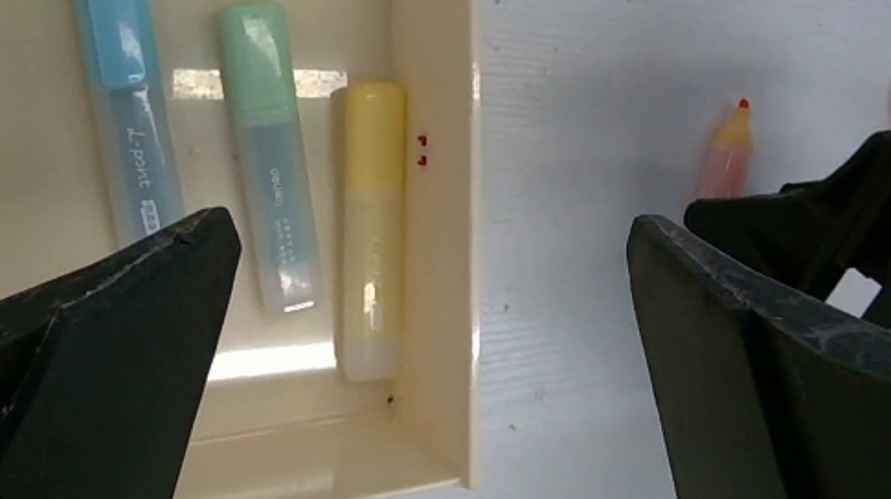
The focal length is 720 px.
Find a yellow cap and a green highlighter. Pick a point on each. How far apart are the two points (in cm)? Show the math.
Yellow cap: at (377, 105), depth ≈ 28.1 cm
Green highlighter: at (258, 63), depth ≈ 26.5 cm
Gap in the image plane ≈ 4.5 cm
Depth gap = 28.1 - 26.5 = 1.6 cm
Total distance = √(gap in the image plane² + depth gap²) = √(4.5² + 1.6²) = 4.8 cm
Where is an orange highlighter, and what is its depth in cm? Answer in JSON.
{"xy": [728, 160], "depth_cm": 36.3}
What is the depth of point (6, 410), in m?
0.078
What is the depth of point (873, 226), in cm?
24.4
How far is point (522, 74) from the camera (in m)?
0.329
